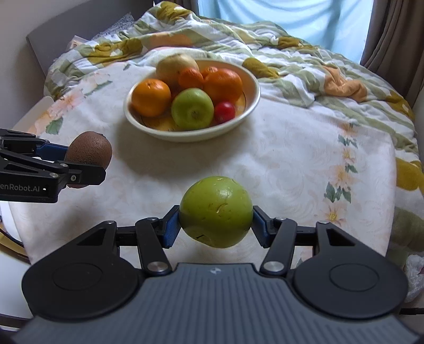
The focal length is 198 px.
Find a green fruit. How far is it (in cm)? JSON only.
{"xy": [216, 211], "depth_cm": 11.1}
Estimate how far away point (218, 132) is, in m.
0.220
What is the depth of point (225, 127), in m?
0.213
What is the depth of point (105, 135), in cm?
26.3
